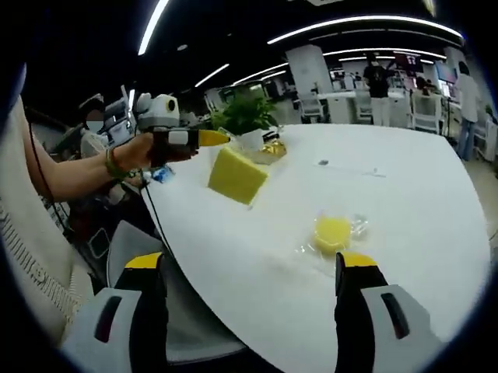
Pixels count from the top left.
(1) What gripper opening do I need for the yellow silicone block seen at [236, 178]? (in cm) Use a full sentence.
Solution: The yellow silicone block seen at [236, 178] is approximately 8.3 cm in width.
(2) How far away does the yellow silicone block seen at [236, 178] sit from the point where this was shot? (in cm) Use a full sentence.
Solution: From the lens, the yellow silicone block seen at [236, 178] is about 26.5 cm away.
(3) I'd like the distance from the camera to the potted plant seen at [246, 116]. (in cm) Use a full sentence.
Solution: The camera sees the potted plant seen at [246, 116] at a depth of 79.9 cm.
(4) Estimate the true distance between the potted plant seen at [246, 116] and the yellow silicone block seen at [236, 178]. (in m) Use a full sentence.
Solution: distance from the potted plant seen at [246, 116] to the yellow silicone block seen at [236, 178] is roughly 0.633 m
